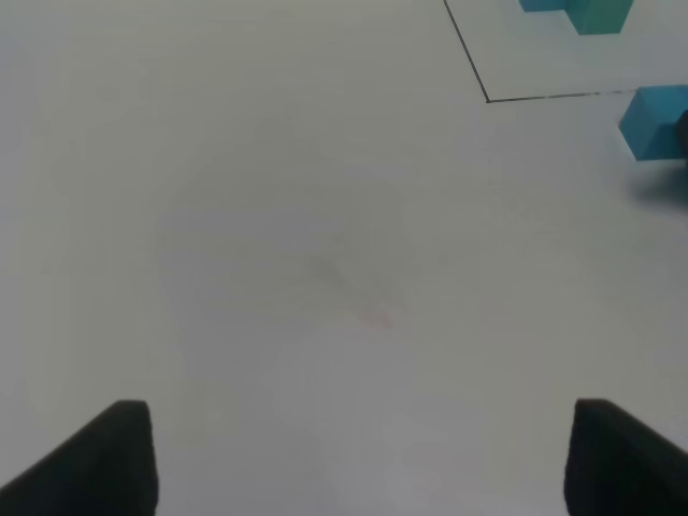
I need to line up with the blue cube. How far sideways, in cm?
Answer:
22.4 to the right
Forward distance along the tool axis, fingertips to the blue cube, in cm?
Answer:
38.3
